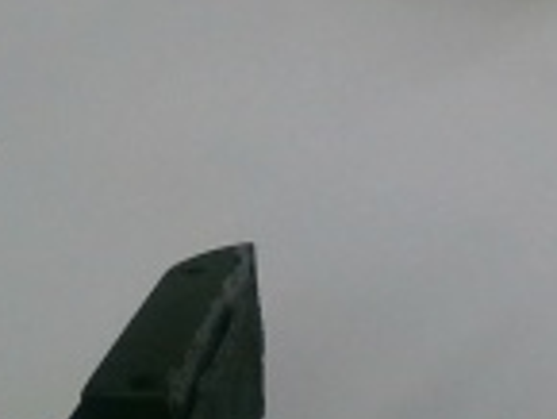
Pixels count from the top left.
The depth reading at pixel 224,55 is twenty-eight centimetres.
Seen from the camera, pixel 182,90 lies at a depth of twenty-seven centimetres.
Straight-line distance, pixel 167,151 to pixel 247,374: sixteen centimetres.
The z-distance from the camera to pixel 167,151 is twenty-five centimetres.
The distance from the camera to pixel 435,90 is twenty-seven centimetres.
